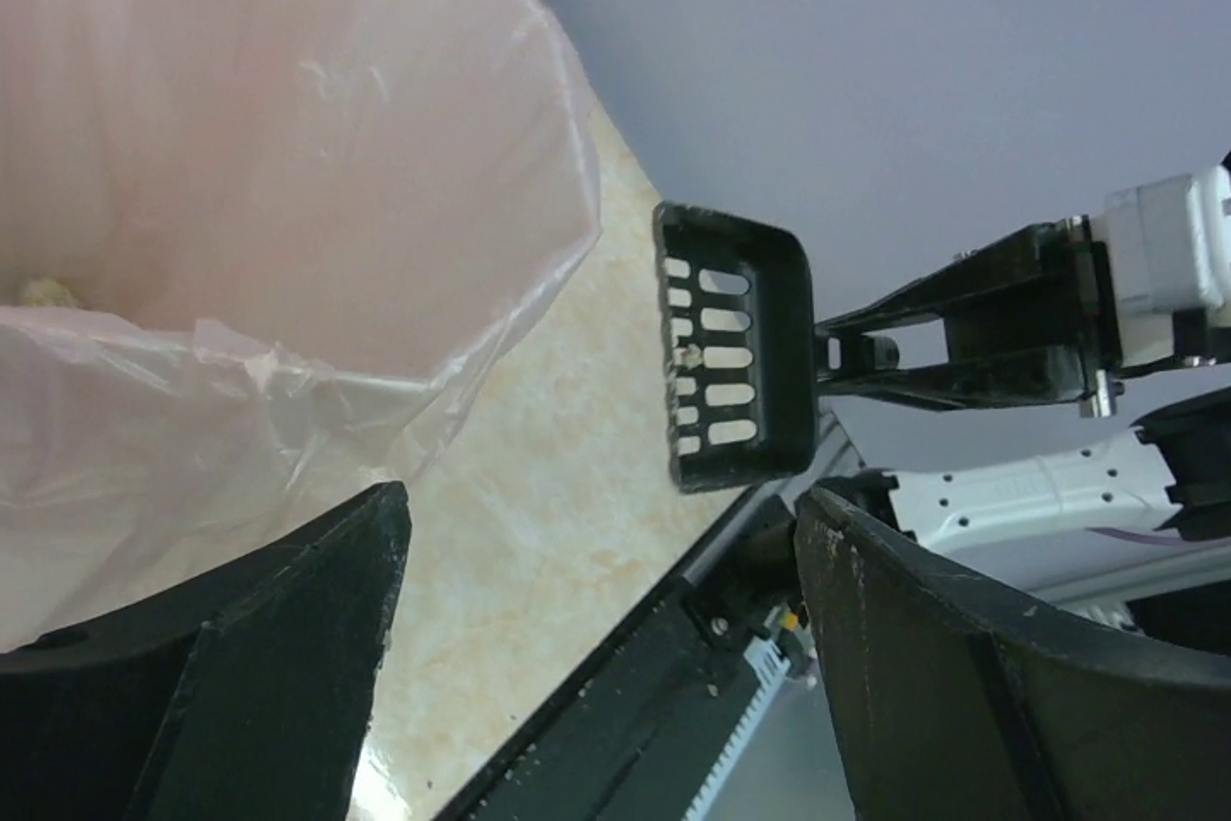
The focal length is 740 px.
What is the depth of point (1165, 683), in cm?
5.3
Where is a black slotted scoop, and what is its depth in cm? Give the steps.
Position in the image: (736, 300)
Opposite edges: (729, 216), (748, 483)
Size in pixels = sqrt((748 - 729)**2 + (483 - 216)**2) = 268 px
Actual size ~ 10.0 cm
Depth = focal length * actual size / size in pixels = 740 * 10.0 / 268 = 27.6 cm
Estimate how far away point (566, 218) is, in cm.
21.7
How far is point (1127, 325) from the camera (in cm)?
25.9
